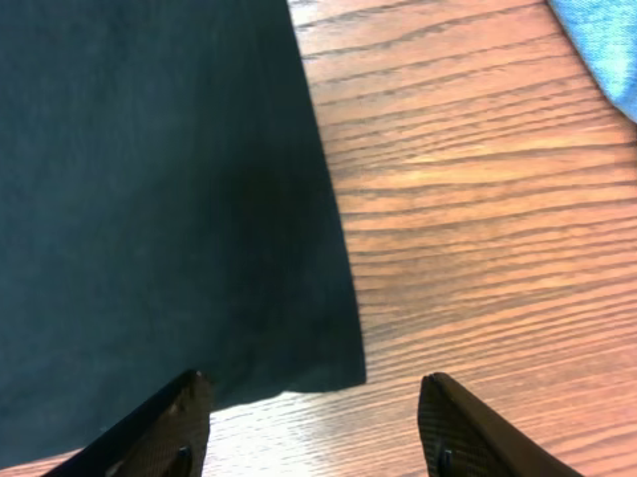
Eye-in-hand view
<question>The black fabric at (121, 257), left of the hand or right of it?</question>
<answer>left</answer>
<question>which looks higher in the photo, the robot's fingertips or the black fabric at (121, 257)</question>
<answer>the black fabric at (121, 257)</answer>
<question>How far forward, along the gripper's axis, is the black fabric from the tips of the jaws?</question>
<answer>roughly 8.5cm</answer>
